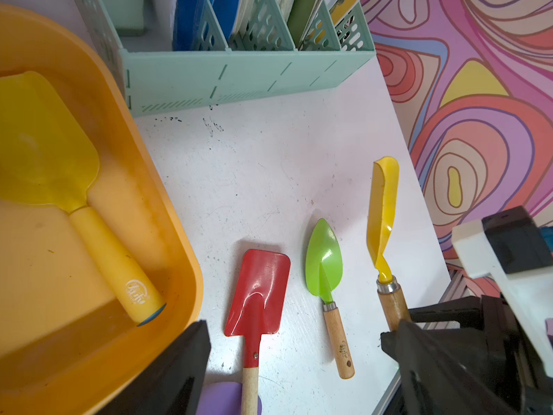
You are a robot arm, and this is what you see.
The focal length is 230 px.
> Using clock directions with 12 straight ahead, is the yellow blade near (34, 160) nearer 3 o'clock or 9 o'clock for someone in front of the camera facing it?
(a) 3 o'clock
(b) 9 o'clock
a
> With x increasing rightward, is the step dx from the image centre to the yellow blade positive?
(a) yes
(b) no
b
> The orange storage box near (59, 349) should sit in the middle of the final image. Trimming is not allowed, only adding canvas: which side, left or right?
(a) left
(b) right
a
